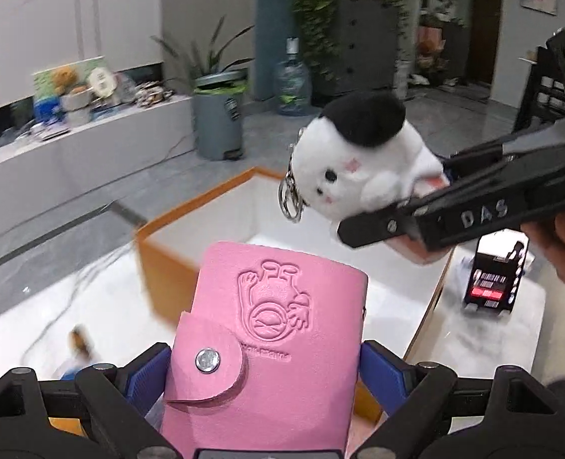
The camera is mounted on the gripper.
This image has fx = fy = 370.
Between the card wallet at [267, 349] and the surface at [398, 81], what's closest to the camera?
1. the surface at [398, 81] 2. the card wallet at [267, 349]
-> 2.
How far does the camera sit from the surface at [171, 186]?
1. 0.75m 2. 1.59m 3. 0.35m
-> 2.
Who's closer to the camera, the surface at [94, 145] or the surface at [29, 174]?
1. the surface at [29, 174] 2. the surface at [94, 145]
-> 1.
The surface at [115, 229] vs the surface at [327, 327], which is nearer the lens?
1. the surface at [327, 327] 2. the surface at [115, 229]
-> 1.
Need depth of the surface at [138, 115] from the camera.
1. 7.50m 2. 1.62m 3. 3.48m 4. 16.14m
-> 2.
